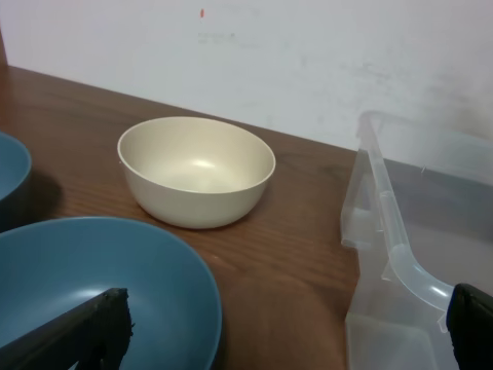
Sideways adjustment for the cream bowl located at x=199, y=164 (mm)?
left: 109mm

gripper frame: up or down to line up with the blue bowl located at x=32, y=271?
down

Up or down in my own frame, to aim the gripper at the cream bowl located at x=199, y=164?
down

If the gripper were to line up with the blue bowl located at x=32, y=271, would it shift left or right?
left

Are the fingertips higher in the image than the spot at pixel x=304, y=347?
yes

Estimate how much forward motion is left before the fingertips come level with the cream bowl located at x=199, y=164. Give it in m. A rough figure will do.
0.33m

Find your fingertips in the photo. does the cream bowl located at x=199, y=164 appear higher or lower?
higher

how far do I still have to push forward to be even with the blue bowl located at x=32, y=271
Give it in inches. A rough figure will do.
5in

